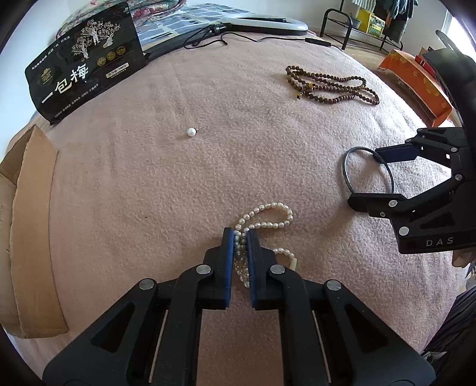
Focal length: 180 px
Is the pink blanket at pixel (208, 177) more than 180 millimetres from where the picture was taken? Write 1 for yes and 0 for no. 0
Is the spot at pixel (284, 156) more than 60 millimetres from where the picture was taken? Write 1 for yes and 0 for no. 1
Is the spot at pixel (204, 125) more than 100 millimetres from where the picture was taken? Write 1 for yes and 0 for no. 1
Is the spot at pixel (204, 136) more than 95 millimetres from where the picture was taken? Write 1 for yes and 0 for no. 1
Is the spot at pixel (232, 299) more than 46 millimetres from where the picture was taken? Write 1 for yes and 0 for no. 1
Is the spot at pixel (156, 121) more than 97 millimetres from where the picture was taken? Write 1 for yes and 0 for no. 1
